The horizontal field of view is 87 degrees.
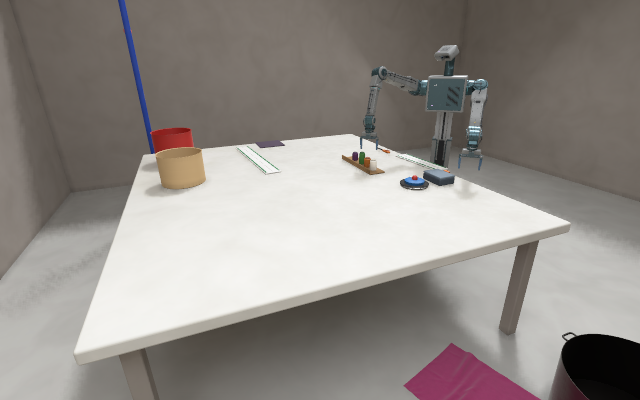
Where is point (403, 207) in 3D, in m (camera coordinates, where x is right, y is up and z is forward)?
(0.483, -0.043, 1.961)

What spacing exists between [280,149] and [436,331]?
6.851 ft

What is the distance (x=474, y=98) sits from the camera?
2.532 m

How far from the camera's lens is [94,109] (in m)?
4.301

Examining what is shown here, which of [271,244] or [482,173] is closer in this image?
[271,244]

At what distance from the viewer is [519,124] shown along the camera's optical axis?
5.160m

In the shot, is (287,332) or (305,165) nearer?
(287,332)

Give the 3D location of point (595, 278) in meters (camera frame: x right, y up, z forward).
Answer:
(2.100, -0.598, 2.582)

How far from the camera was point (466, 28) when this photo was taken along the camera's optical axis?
5.802 metres

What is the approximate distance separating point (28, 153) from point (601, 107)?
6517 mm

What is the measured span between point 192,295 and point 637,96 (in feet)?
16.294

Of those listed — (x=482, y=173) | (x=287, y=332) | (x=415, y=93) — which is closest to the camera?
(x=287, y=332)

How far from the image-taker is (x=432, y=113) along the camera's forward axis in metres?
6.222

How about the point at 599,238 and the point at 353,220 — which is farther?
the point at 599,238

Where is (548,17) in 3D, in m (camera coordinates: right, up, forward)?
(3.051, 2.437, 4.523)

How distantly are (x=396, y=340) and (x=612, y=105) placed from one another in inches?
160.69

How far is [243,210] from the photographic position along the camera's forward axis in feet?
6.441

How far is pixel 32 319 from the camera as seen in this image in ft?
7.478

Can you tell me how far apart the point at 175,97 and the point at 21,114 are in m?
1.644

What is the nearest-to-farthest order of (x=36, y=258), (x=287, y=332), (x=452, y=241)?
(x=452, y=241)
(x=287, y=332)
(x=36, y=258)

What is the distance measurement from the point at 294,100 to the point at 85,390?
170.77 inches

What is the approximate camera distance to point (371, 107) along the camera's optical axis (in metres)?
2.502

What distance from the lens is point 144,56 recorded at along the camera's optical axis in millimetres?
4300
